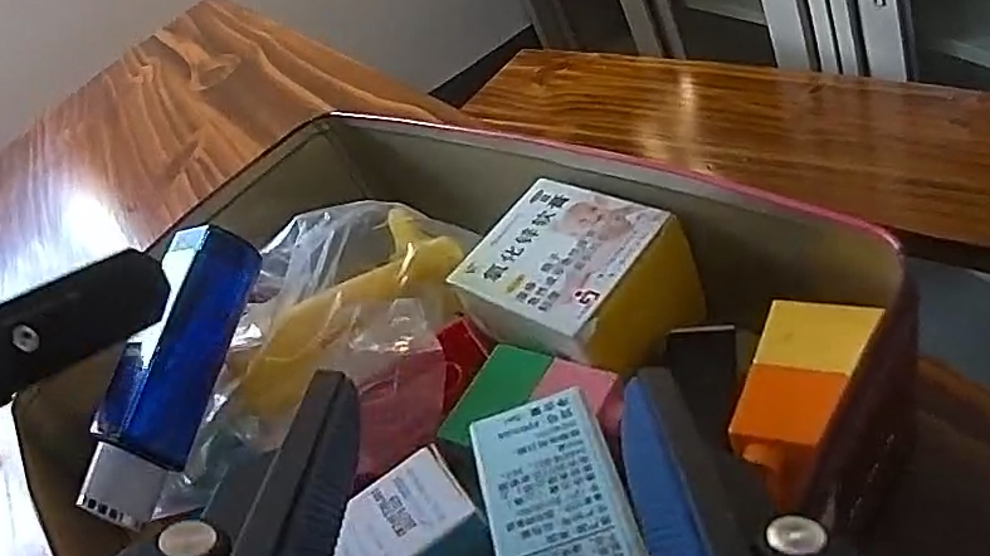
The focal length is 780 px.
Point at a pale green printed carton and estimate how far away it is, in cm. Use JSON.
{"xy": [578, 549], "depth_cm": 12.0}
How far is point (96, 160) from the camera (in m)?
0.59
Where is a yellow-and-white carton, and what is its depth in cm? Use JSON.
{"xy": [578, 266], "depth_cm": 19.9}
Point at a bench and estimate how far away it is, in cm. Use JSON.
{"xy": [881, 140], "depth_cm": 71.0}
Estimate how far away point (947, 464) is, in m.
0.16
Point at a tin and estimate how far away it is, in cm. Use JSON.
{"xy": [629, 167], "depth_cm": 21.2}
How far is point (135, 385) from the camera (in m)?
0.19
